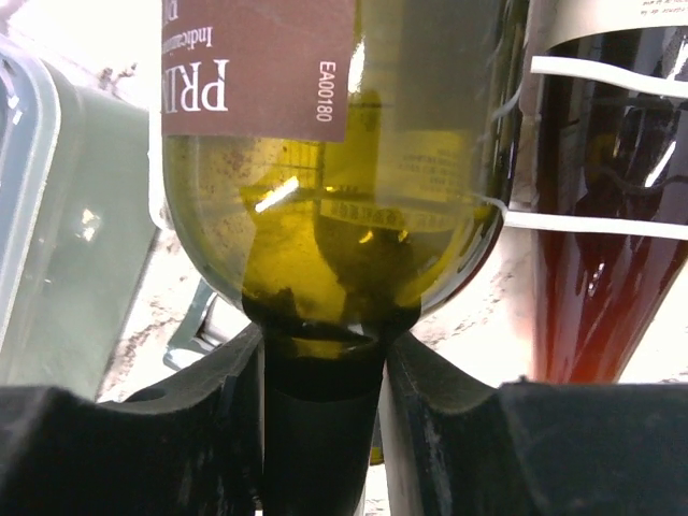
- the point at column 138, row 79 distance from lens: 26.6 centimetres
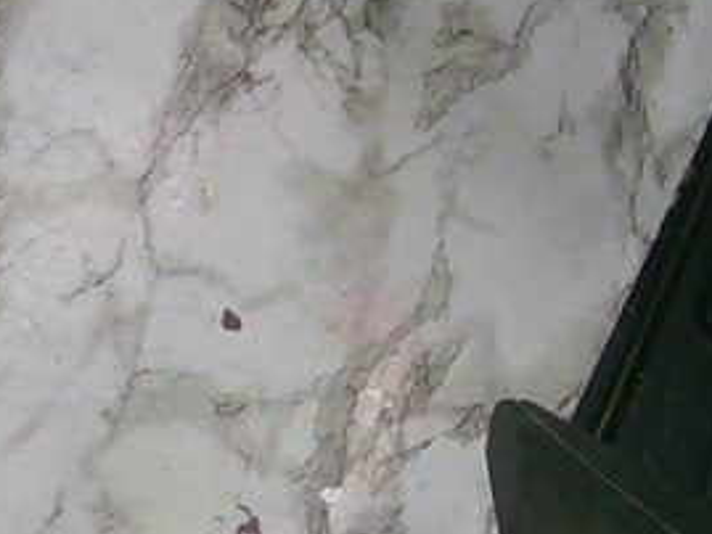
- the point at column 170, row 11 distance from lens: 43.1 centimetres
